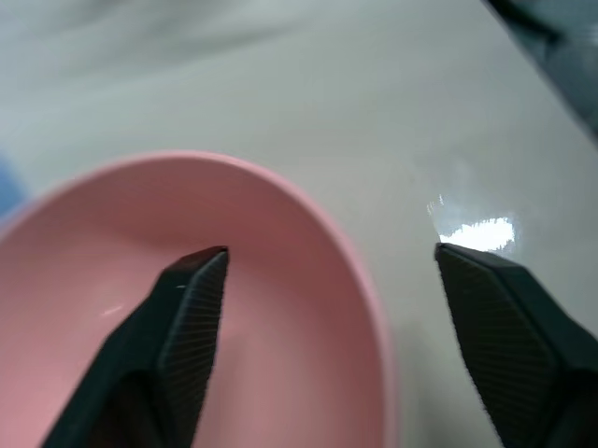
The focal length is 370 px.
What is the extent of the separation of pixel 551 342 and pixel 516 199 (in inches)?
4.93

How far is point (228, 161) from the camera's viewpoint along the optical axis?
115mm

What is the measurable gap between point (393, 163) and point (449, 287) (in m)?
0.101

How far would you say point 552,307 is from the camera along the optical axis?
65mm

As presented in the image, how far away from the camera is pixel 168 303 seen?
0.220 ft

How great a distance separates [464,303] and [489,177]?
0.357ft

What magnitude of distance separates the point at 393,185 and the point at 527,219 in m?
0.060

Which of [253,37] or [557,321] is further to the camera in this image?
[253,37]

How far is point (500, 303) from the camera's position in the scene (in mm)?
71

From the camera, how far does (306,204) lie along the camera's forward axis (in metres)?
0.108

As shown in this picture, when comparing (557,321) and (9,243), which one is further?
(9,243)

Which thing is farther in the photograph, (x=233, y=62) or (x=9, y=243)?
(x=233, y=62)

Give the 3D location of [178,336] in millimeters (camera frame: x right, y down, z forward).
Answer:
(-21, 19, 63)

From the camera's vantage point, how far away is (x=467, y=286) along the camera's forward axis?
0.277 ft

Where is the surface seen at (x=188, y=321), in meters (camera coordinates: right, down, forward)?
(-0.021, 0.018, 0.067)

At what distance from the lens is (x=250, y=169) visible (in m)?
0.113

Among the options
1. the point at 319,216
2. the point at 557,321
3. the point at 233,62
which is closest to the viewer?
the point at 557,321

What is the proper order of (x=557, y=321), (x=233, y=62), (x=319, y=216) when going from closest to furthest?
(x=557, y=321) < (x=319, y=216) < (x=233, y=62)

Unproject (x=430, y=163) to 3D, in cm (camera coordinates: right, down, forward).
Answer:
(6.4, -3.1, 18.1)

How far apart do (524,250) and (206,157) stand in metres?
0.135

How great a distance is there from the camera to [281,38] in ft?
0.781

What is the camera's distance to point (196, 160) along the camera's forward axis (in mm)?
118
